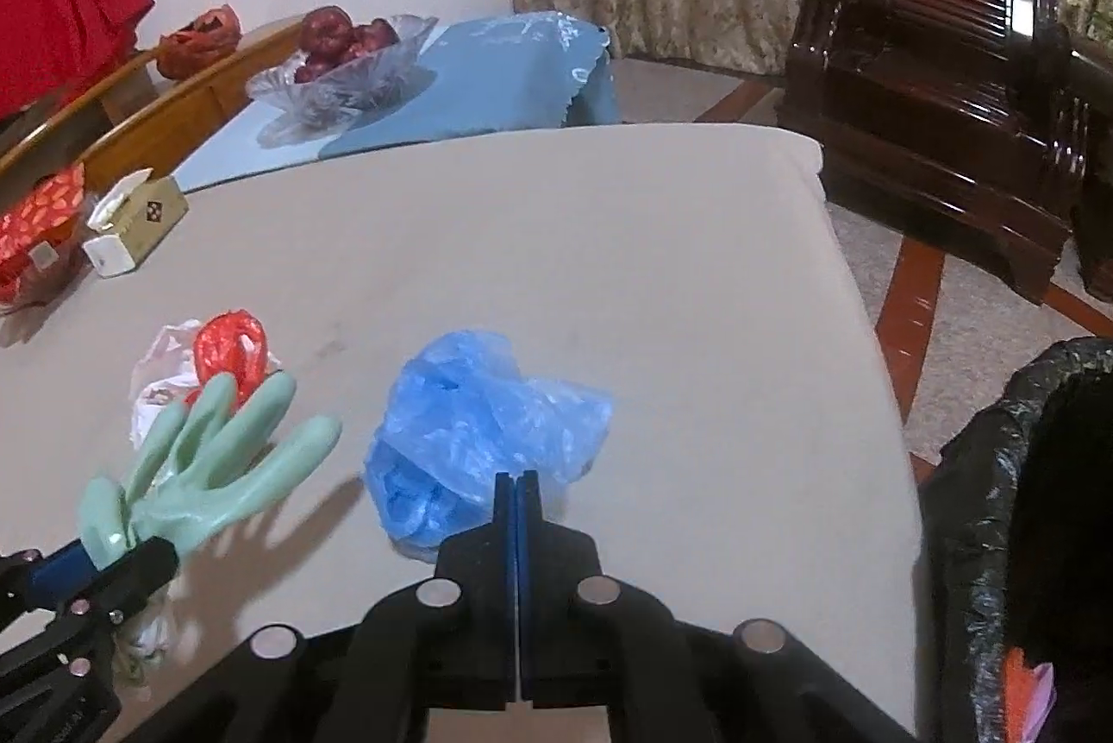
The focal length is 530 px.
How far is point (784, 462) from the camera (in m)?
0.212
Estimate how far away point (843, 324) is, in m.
0.256
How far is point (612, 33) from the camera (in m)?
2.006
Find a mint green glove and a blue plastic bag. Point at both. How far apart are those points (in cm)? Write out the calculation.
Mint green glove: at (193, 481), depth ≈ 16.8 cm
Blue plastic bag: at (461, 419), depth ≈ 19.9 cm
Gap in the image plane ≈ 10.3 cm
Depth gap = 19.9 - 16.8 = 3.1 cm
Straight-line distance = √(gap in the image plane² + depth gap²) = √(10.3² + 3.1²) = 10.8 cm
